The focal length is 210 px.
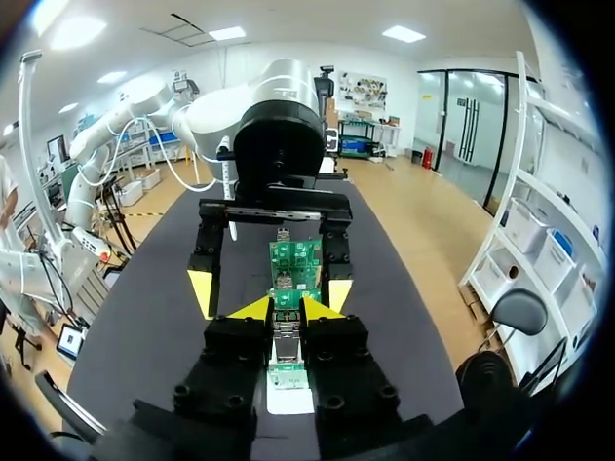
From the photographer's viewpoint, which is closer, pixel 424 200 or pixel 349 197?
pixel 349 197

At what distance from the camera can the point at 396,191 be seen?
256.8cm

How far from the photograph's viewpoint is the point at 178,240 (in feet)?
1.535

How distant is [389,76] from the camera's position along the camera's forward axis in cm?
322.0

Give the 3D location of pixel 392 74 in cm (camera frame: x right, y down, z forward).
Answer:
(189.4, -330.6, 319.1)

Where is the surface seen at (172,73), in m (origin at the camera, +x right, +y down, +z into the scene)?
(-2.704, -3.234, 2.593)

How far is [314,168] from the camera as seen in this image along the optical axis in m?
0.158

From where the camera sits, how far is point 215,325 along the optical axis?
0.074 metres

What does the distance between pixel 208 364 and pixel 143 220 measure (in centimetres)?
260.2

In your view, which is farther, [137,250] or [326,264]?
[137,250]

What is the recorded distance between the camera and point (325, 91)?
1907mm

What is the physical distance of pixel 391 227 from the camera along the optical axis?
74.15 inches

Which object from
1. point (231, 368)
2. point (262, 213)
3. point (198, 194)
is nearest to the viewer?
point (231, 368)

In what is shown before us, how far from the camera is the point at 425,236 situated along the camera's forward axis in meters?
1.780

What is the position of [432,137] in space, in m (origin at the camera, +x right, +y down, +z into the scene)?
(2.770, -1.985, 3.571)

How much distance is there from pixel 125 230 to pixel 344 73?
430.7cm

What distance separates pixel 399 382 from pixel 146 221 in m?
2.587

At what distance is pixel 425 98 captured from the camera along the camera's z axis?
335.6 centimetres

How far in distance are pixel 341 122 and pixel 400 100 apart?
1613 millimetres

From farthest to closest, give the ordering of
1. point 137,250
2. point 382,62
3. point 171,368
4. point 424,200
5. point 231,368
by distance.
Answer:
point 382,62 → point 424,200 → point 137,250 → point 171,368 → point 231,368

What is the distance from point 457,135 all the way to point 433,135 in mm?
676

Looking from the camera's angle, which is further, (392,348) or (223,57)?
(223,57)

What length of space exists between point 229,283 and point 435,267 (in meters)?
1.613
